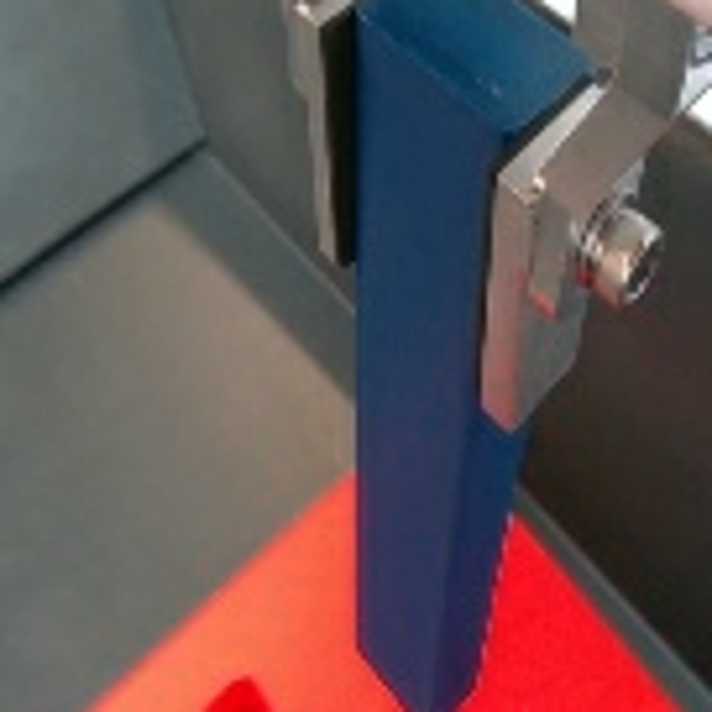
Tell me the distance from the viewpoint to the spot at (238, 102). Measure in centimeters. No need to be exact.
Around 47 centimeters
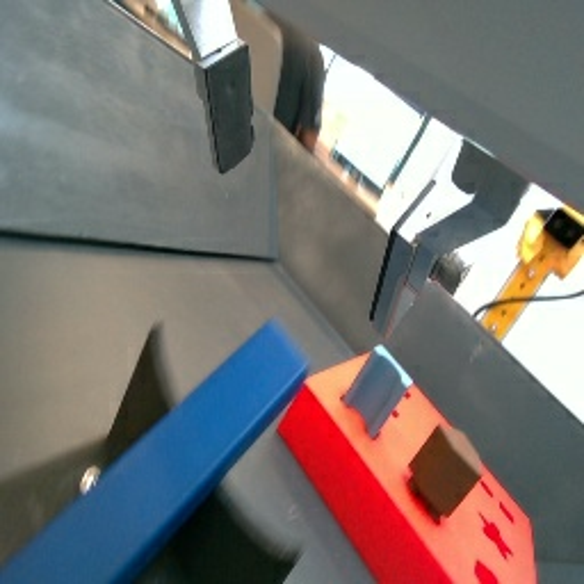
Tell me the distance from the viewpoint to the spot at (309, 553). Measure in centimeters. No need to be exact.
Around 26 centimeters
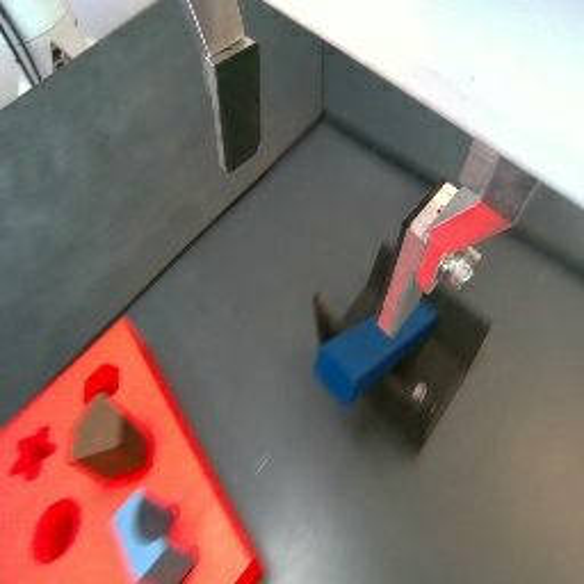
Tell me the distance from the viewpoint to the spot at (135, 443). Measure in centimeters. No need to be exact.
Around 28 centimeters
